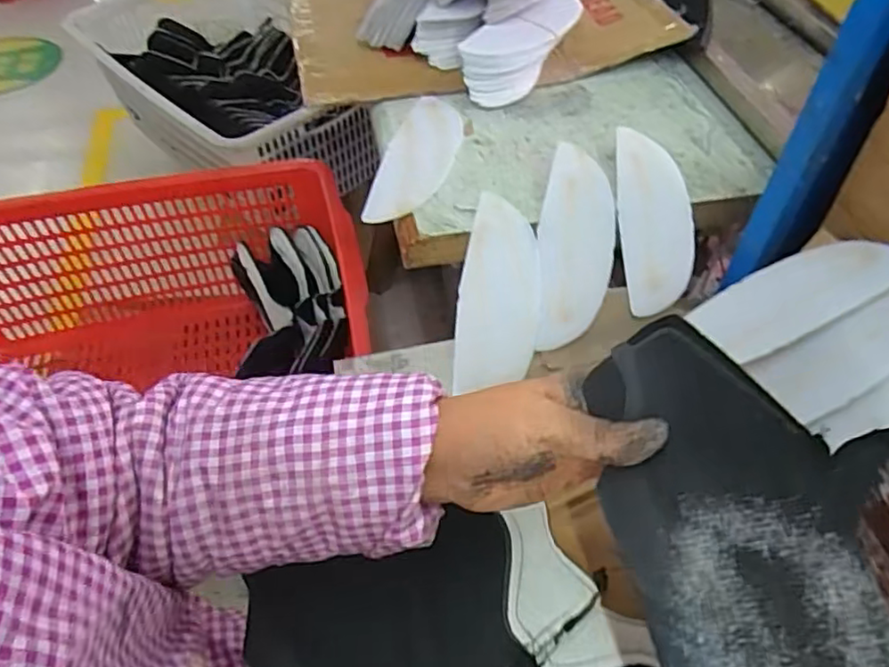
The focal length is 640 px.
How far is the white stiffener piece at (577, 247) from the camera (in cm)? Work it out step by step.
Endpoints: (570, 143), (558, 348)
Physical size: about 19.5 cm
Size in the image = sqrt((570 - 558)^2 + (348 - 143)^2) = 205 px
Distance from the camera = focal length * physical size / size in the image = 640 * 19.5 / 205 = 60.9 cm
